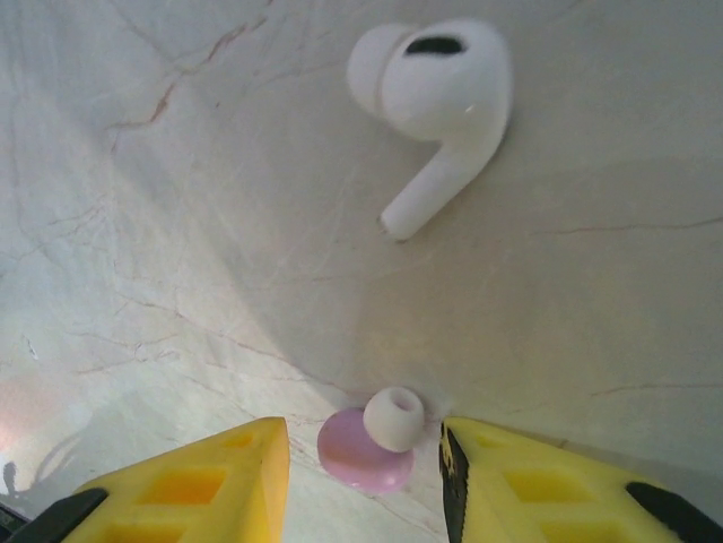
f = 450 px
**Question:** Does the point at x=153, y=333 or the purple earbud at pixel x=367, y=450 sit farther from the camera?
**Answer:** Probably the point at x=153, y=333.

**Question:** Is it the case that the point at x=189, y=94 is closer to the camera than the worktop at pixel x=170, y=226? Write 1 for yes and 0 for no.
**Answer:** 1

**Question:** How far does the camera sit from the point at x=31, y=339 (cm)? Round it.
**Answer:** Close to 19 cm.

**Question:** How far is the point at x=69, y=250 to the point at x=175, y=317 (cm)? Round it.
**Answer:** 5 cm or so.

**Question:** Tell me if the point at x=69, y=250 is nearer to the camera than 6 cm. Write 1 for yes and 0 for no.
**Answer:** 0

